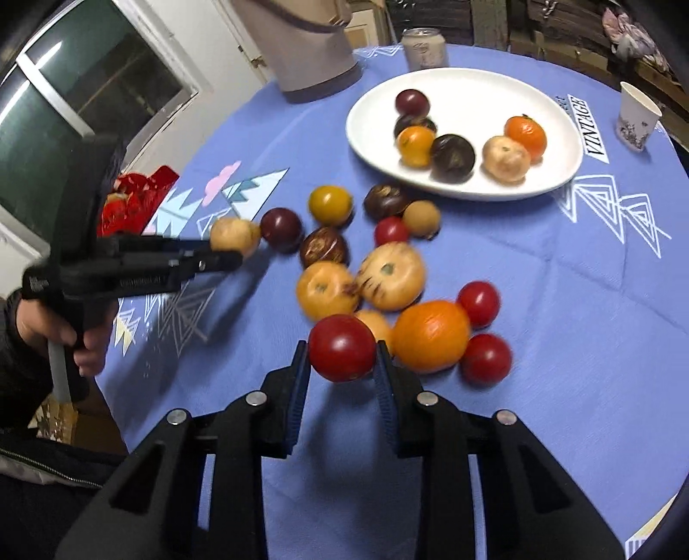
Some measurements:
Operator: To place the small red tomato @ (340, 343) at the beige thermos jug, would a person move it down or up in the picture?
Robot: Up
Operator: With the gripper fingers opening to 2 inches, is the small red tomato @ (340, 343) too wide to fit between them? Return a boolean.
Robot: False
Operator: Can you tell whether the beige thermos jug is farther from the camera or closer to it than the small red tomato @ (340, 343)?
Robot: Farther
